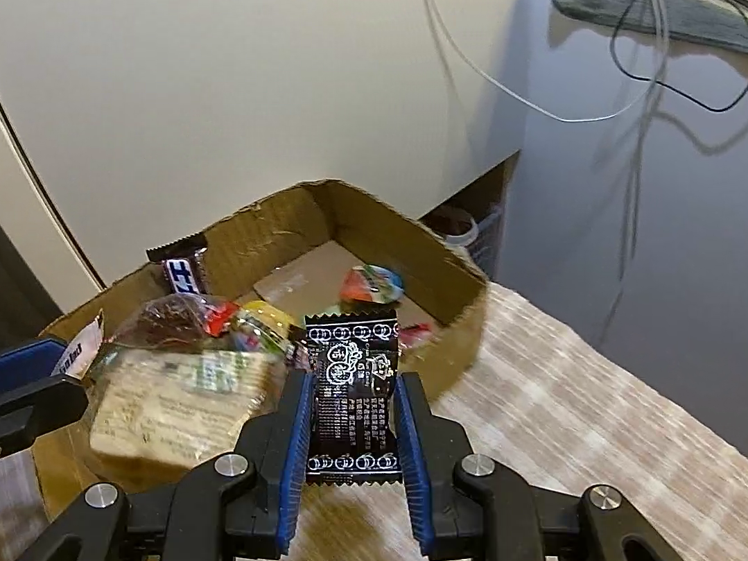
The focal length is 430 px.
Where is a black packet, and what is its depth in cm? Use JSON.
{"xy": [351, 349], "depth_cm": 12.5}
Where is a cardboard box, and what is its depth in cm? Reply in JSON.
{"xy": [266, 236], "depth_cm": 31.6}
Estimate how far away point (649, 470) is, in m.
0.178
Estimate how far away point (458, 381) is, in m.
0.247
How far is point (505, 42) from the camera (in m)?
0.495
